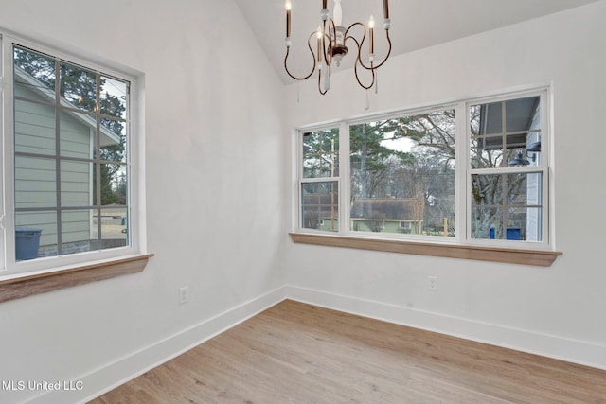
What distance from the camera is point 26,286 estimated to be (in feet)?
4.87

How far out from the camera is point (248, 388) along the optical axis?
1829 mm

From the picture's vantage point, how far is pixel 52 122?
1.67 meters

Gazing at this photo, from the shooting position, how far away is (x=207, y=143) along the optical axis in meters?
2.47

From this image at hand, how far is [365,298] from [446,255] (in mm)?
918

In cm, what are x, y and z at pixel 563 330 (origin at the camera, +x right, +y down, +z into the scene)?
(197, 97, 213)

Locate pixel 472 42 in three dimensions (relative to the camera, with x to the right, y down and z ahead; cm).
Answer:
(144, -135, 239)

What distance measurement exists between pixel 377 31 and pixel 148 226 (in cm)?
254

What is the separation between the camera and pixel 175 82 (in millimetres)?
2201

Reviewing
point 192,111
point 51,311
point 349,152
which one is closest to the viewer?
point 51,311

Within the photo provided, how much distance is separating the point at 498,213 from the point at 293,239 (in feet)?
6.84

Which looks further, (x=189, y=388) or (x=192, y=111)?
(x=192, y=111)

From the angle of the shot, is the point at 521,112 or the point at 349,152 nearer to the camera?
the point at 521,112

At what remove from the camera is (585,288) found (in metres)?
2.07

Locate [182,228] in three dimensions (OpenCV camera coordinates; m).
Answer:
(-0.97, 0.21, 2.28)

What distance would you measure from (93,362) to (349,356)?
173 cm

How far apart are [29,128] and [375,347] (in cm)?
276

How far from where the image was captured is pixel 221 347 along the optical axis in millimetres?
2307

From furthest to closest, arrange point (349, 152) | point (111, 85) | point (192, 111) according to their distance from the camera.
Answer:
point (349, 152), point (192, 111), point (111, 85)

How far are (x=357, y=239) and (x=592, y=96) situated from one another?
83.6 inches

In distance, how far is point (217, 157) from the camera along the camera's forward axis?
256cm

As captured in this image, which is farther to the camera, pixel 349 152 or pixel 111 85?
pixel 349 152

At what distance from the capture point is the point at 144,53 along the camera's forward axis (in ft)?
6.56
